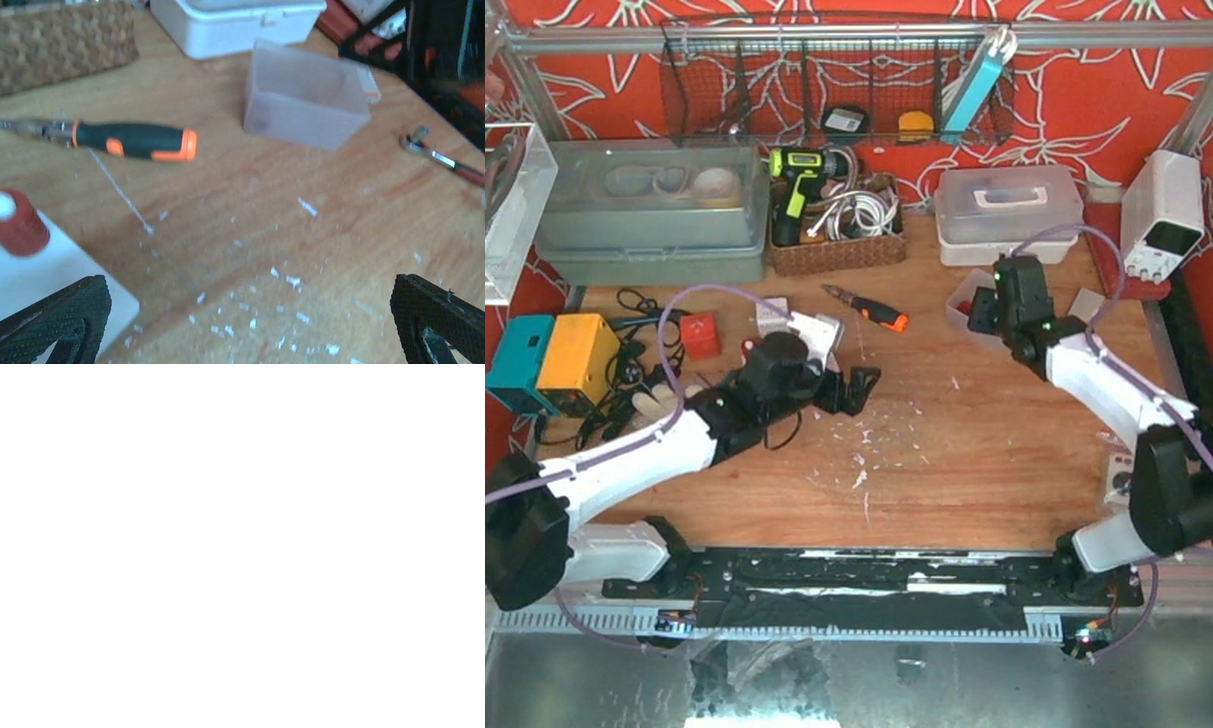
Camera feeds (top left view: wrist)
the white plate at [53, 268] approach depth from the gripper tips	9.9 cm
fingertip approach distance the small red cylinder at [19, 224]	8.6 cm
sideways offset of the small red cylinder at [19, 224] from fingertips	14.9 cm left
